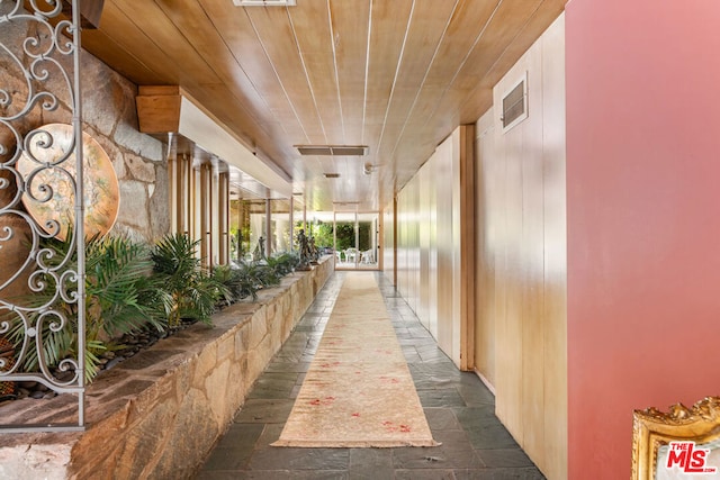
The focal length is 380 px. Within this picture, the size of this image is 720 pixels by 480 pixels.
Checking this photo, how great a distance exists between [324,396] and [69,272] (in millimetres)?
2144

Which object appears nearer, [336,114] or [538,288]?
[538,288]

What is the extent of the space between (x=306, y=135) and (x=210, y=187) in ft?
3.81

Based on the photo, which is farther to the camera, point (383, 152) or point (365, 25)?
point (383, 152)

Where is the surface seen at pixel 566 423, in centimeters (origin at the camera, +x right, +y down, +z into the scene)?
(97, 86, 177)

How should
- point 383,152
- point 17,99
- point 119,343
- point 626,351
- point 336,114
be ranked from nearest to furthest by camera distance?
point 626,351, point 17,99, point 119,343, point 336,114, point 383,152

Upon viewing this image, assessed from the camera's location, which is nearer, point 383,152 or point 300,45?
point 300,45

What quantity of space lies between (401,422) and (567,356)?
4.16 feet

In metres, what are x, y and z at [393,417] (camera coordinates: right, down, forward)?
(0.23, 1.23, 2.61)

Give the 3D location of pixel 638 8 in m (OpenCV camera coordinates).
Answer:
(0.94, -0.78, 1.27)

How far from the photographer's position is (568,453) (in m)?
1.74

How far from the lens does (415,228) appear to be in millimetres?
6383

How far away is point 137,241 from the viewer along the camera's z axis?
2459 mm

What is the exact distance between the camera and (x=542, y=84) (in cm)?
194

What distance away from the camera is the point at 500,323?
2.58 m

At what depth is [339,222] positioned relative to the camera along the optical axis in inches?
595

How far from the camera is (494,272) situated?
2967mm

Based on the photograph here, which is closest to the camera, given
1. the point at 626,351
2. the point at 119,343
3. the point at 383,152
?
the point at 626,351

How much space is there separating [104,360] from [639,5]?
2587mm

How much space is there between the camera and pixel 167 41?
191 centimetres

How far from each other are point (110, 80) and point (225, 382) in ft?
6.49

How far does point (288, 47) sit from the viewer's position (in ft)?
6.54

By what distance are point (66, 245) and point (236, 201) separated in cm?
426
